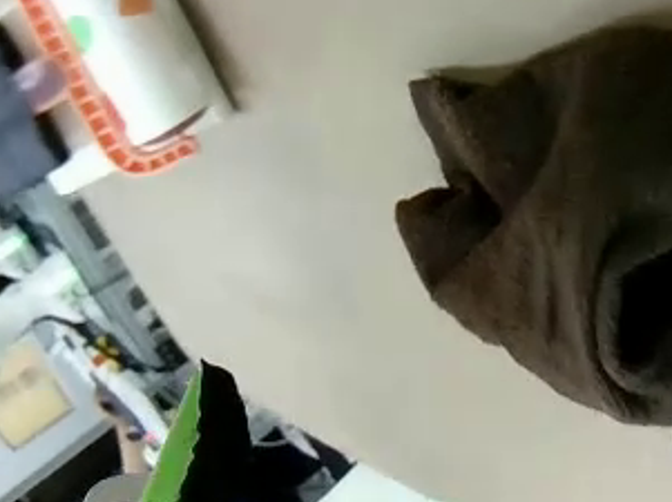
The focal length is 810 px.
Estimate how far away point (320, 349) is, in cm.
53.5
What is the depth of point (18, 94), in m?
0.39
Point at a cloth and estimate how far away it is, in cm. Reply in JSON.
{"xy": [597, 215], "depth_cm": 19.6}
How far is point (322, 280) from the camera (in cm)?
46.4
